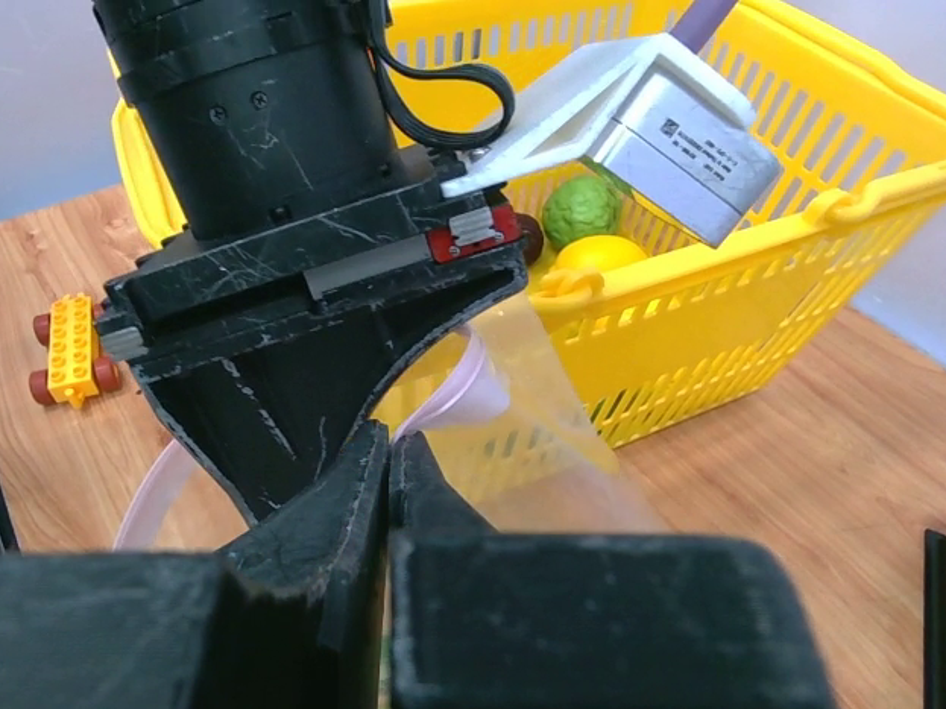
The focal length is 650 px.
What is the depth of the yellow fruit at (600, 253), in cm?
54.3
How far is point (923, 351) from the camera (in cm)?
58.4
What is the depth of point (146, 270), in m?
0.14
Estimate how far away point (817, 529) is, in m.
0.46
